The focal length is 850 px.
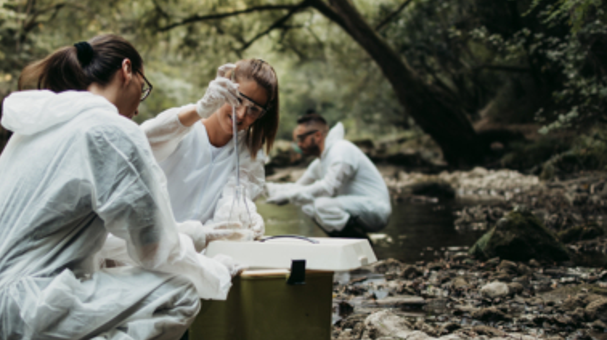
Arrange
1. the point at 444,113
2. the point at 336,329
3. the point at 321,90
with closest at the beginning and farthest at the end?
the point at 336,329 → the point at 444,113 → the point at 321,90

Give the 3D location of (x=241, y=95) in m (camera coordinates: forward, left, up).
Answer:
(4.22, 0.31, 0.37)

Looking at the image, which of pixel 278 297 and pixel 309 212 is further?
pixel 309 212

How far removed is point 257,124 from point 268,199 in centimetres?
257

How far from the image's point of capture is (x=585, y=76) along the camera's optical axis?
42.0 ft

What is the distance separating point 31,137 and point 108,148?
32cm

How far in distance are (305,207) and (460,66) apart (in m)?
15.1

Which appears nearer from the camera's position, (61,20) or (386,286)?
(386,286)

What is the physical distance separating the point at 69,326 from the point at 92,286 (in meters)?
0.18

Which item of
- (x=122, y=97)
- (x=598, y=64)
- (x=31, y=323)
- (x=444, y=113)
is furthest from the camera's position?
(x=444, y=113)

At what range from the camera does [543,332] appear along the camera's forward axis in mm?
4520

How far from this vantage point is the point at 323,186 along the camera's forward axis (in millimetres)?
7699

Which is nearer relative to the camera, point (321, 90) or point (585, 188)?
point (585, 188)

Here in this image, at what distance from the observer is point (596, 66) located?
424 inches

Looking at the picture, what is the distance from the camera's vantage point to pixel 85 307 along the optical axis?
2.74 m

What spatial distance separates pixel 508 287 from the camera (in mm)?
5739

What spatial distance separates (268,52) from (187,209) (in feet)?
64.2

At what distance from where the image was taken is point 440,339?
13.6 ft

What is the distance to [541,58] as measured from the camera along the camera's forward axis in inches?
712

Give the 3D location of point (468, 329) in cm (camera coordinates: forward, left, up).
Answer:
(451, -86, -84)

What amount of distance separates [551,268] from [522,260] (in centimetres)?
33

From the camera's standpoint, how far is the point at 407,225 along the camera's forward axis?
10.6 metres

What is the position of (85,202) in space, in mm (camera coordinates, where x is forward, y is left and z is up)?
(2787, 727, -110)
